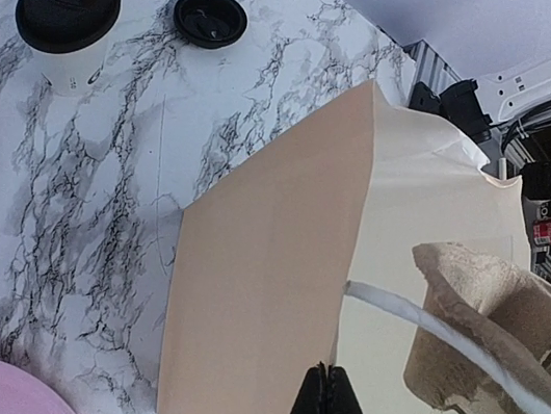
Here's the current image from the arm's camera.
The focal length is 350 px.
In image terms, is the black lid @ (69, 7) left of the end effector?
yep
Please tell me if, in the camera image, the end effector must shift up or down to be aimed at the black lid @ (69, 7).
Go up.
How far must you still advance to be level with the black lid @ (69, 7) (cm)? No need to be exact.
16 centimetres along the approach axis.
